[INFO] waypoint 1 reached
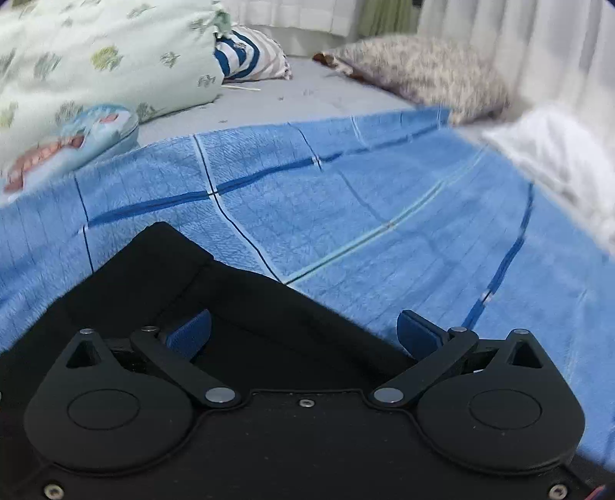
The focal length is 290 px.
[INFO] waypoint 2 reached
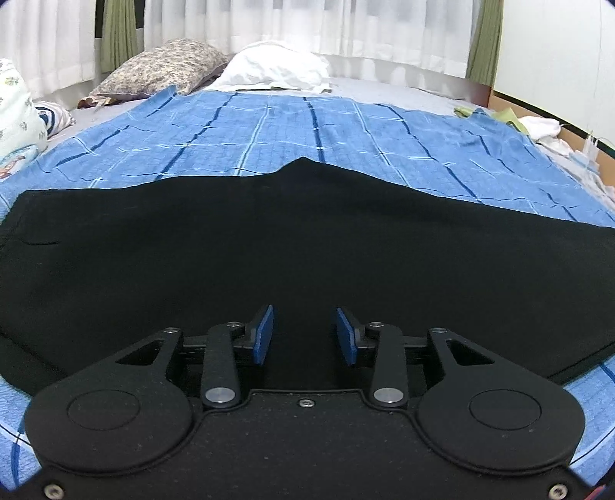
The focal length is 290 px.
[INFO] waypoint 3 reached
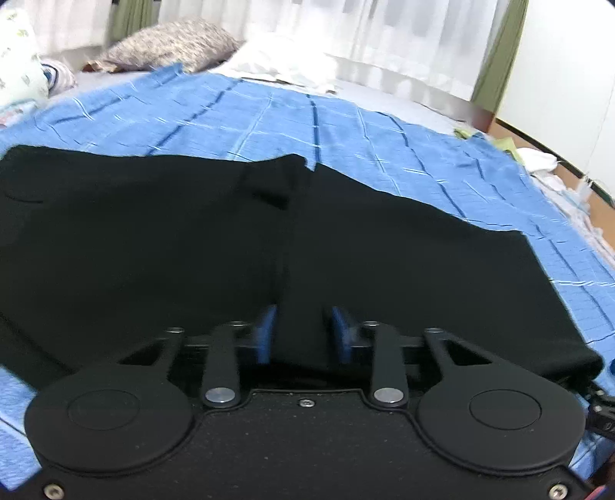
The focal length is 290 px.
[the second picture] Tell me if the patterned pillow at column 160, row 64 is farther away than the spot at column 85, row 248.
yes

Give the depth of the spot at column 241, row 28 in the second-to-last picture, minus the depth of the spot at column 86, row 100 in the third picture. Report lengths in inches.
34in

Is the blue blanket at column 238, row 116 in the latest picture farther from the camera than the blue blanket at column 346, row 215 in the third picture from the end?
yes

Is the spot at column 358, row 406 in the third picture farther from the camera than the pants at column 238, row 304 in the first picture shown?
no

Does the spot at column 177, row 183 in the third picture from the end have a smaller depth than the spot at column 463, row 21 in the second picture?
yes

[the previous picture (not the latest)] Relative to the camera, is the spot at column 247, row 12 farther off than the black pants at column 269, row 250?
yes

